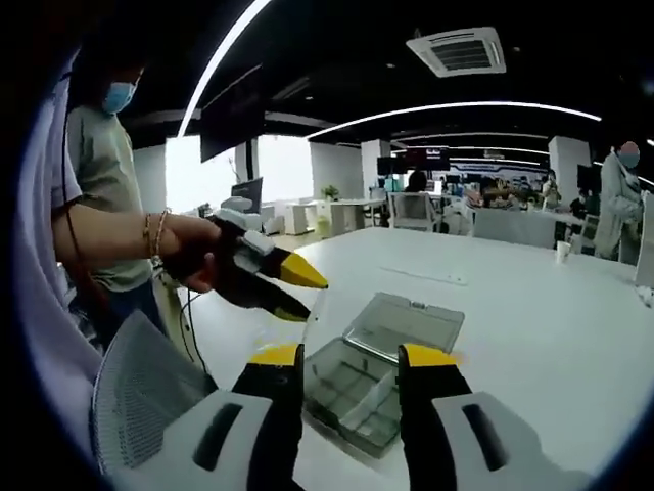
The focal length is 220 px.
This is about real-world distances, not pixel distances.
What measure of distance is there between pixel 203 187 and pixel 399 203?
3.48 m

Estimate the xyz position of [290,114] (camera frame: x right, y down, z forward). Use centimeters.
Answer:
(-111.2, -283.2, 378.3)

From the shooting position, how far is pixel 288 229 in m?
4.92

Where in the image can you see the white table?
(531, 338)

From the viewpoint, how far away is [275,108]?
11.237 feet

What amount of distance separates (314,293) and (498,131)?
566.5cm

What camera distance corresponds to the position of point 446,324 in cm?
28.9

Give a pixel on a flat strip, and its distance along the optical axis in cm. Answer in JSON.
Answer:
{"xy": [419, 274], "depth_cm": 63.2}

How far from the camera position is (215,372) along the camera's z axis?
0.27 meters

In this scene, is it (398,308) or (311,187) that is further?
(311,187)

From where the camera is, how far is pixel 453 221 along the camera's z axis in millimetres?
2467

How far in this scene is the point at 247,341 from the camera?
0.37 metres

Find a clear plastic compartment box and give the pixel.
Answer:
(353,389)

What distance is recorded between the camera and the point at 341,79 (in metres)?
2.48

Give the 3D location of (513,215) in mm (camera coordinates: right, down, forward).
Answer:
(904, -178, 872)

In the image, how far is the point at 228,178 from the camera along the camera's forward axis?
3.66 m

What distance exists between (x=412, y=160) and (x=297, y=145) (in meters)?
3.33

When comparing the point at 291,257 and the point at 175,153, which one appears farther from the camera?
the point at 175,153

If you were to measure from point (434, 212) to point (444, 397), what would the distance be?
2.35 m

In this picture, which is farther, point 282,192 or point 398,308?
point 282,192
